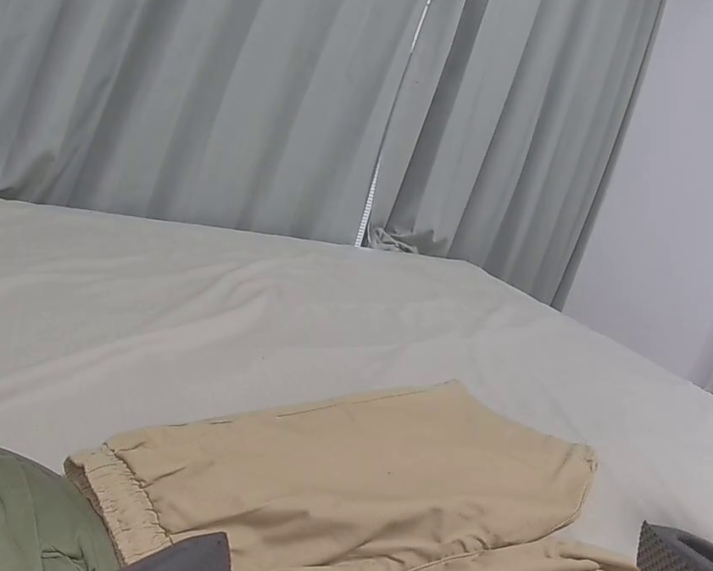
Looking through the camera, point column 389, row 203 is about 149.4 cm away.
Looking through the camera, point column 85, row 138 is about 95.0 cm away.
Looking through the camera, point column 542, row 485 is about 40.3 cm away.
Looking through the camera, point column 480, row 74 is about 140.0 cm away.
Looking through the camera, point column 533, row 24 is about 147.3 cm away.
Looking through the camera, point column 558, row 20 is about 147.7 cm away.
